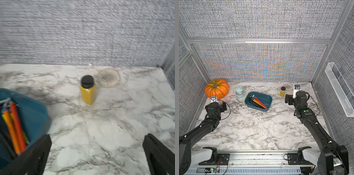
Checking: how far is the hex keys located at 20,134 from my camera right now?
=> 30 centimeters
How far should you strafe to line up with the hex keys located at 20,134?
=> Left by 24 centimeters
